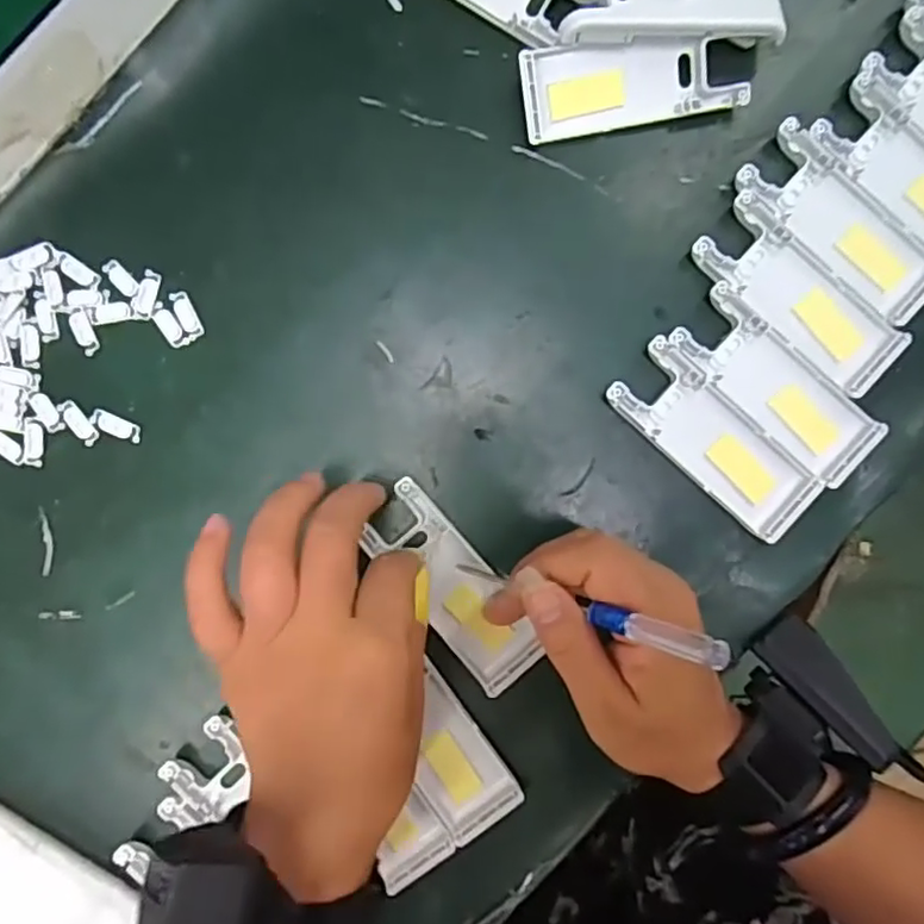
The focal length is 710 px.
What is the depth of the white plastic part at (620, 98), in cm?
32.8
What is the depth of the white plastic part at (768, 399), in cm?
33.4
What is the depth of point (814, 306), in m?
0.331
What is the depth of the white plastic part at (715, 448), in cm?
33.6
